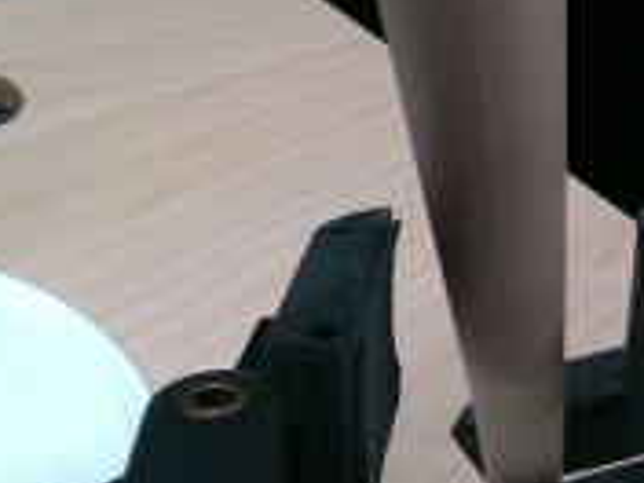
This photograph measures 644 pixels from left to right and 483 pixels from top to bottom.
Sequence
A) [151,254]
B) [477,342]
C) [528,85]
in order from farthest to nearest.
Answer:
1. [151,254]
2. [477,342]
3. [528,85]

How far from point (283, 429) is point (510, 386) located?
47 millimetres

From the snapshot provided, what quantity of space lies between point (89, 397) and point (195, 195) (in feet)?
0.423

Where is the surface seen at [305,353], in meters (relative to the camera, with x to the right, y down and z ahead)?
(-0.001, 0.011, 0.080)

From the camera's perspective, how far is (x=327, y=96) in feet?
1.575

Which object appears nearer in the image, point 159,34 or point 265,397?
point 265,397

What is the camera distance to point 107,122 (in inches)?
16.63

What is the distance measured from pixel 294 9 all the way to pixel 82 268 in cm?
27.3

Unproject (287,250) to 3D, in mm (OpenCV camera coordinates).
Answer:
(-15, 4, 378)

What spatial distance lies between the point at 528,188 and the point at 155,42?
425 millimetres

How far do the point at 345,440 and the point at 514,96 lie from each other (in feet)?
0.126

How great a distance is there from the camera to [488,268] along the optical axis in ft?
0.324

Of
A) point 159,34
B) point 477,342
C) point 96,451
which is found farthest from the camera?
point 159,34

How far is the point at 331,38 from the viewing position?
0.531 meters

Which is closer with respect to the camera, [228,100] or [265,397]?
[265,397]

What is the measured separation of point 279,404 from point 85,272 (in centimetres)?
28.3

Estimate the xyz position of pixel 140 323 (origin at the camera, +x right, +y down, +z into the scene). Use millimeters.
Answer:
(-70, 33, 331)

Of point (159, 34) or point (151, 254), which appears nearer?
point (151, 254)

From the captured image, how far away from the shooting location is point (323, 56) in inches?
20.15

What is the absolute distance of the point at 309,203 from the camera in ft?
1.333

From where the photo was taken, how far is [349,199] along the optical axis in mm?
415

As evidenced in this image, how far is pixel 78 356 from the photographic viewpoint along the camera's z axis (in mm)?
302

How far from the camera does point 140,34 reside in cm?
48.6
